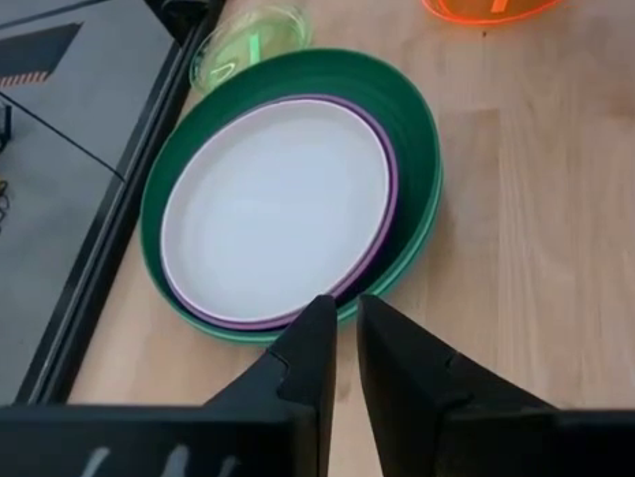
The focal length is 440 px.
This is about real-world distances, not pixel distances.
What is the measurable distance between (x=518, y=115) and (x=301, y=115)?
177 millimetres

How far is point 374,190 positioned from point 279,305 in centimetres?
10.3

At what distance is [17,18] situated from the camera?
124.61 inches

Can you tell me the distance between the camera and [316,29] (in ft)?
1.666

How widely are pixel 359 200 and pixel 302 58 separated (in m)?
0.159

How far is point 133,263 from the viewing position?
16.98 inches

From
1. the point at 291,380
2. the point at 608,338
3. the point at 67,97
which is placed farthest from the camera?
the point at 67,97

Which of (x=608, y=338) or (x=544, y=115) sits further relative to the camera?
(x=544, y=115)

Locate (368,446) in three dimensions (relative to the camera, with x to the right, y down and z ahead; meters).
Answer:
(0.033, 0.135, 0.285)

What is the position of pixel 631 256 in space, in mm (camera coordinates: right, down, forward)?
(201, 11, 286)

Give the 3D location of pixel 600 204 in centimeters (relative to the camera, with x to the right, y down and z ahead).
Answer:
(19.5, -2.3, 30.8)

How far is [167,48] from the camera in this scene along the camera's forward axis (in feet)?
7.442

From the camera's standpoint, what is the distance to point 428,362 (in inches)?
2.77

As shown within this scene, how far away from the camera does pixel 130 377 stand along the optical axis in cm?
36.9

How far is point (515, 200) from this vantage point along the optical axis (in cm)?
33.1

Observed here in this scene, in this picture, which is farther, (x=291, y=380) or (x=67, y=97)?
(x=67, y=97)

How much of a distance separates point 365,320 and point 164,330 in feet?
1.071

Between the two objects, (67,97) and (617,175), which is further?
(67,97)

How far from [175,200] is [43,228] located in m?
1.905

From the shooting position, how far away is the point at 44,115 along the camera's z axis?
238.2cm

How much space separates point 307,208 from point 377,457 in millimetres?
179

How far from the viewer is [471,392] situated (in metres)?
0.061

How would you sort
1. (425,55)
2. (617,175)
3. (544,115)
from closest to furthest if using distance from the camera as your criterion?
(617,175) → (544,115) → (425,55)
